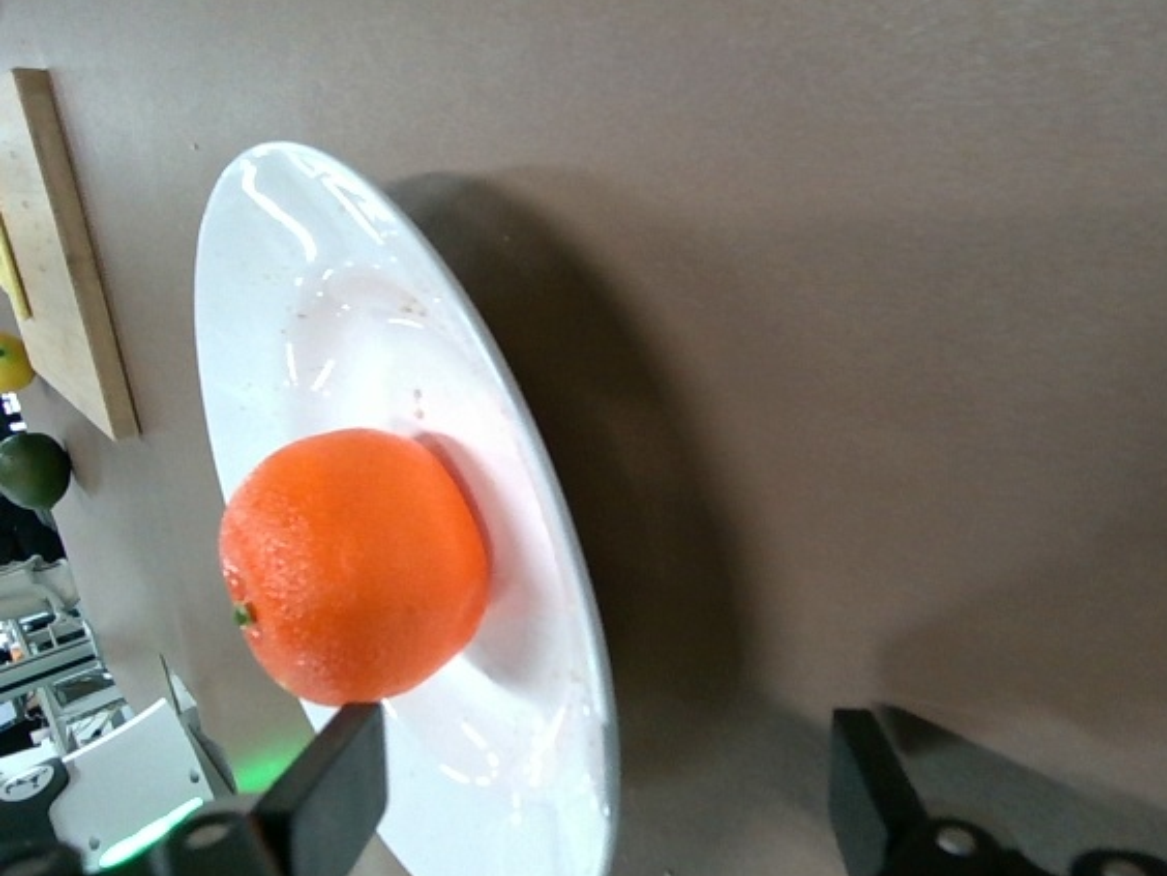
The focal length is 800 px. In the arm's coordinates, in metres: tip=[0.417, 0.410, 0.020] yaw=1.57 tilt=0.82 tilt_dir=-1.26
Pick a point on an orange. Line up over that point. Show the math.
Orange: pixel (352, 537)
Spot straight below the gripper: (691, 680)
Offset right in the image ≈ -0.073 m
Offset up in the image ≈ 0.026 m
Image right, in the arm's axes = (cos(yaw), sin(yaw)) = (cos(1.57), sin(1.57)) = (0.001, 1.000)
Image up, in the arm's axes = (-sin(yaw), cos(yaw)) = (-1.000, 0.001)
Move = offset right · image right + offset up · image up = -0.073 · (0.001, 1.000) + 0.026 · (-1.000, 0.001) = (-0.026, -0.073) m
Target = tip + move = (0.417, 0.410) + (-0.026, -0.073) = (0.391, 0.337) m
Distance to move = √((-0.026)² + (-0.073)²) = 0.077 m
Lined up before the move (within 0.02 m)? 0.077 ≥ 0.02, so no
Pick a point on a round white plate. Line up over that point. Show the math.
Round white plate: pixel (334, 319)
Spot straight below the gripper: (691, 680)
Offset right in the image ≈ -0.137 m
Offset up in the image ≈ 0.065 m
Image right, in the arm's axes = (cos(yaw), sin(yaw)) = (cos(1.57), sin(1.57)) = (0.001, 1.000)
Image up, in the arm's axes = (-sin(yaw), cos(yaw)) = (-1.000, 0.001)
Move = offset right · image right + offset up · image up = -0.137 · (0.001, 1.000) + 0.065 · (-1.000, 0.001) = (-0.065, -0.137) m
Target = tip + move = (0.417, 0.410) + (-0.065, -0.137) = (0.352, 0.273) m
Distance to move = √((-0.065)² + (-0.137)²) = 0.152 m
Lined up before the move (within 0.02 m)? 0.152 ≥ 0.02, so no
